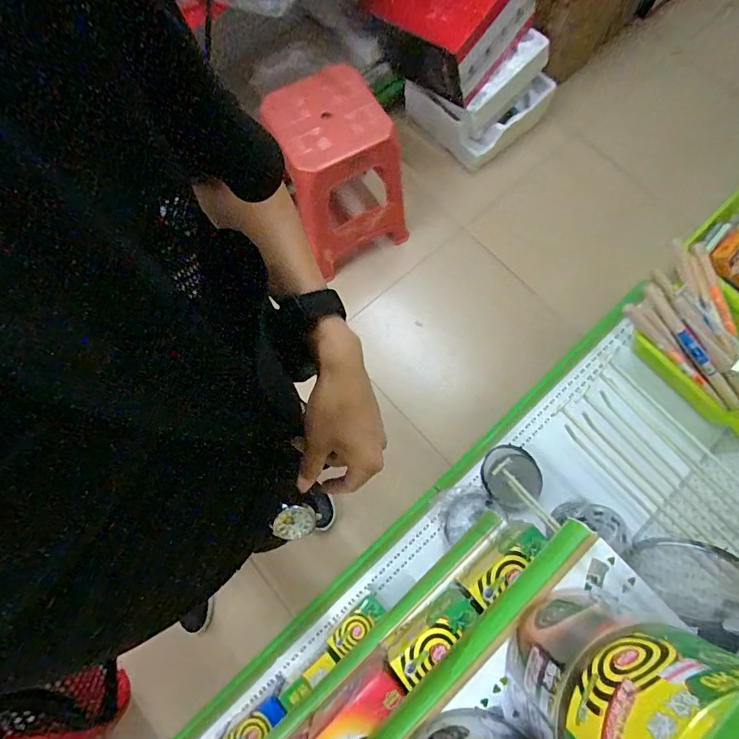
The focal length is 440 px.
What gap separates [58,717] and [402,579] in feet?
2.75

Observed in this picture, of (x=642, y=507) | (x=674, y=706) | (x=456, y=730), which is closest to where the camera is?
(x=674, y=706)

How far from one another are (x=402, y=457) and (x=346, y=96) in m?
0.96

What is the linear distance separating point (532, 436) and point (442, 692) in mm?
878

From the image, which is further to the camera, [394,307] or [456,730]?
[394,307]

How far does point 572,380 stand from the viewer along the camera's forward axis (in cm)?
123.8

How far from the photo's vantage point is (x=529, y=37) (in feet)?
4.04

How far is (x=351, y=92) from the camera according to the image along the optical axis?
1035 mm

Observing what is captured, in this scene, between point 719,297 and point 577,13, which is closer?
point 719,297

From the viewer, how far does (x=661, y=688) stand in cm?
23.5

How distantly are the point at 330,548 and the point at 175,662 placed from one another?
479mm

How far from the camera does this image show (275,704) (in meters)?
0.93

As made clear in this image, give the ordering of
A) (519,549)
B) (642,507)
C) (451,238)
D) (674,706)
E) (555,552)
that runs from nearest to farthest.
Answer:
1. (674,706)
2. (555,552)
3. (519,549)
4. (642,507)
5. (451,238)

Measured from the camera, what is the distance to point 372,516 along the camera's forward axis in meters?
1.28

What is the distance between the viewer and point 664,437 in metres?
1.17

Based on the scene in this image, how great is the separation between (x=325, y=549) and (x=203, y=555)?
3.025 ft

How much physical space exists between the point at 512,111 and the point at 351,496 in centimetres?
133.3

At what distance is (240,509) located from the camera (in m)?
0.41

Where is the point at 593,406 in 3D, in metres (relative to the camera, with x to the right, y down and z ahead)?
(0.623, 0.103, 1.231)

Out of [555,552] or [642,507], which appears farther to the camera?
[642,507]

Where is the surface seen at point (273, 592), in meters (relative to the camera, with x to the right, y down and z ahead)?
(-0.268, 0.623, 1.234)

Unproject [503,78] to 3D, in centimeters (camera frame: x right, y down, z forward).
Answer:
(39.2, -85.0, 129.1)

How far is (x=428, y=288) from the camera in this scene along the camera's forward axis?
4.946 feet
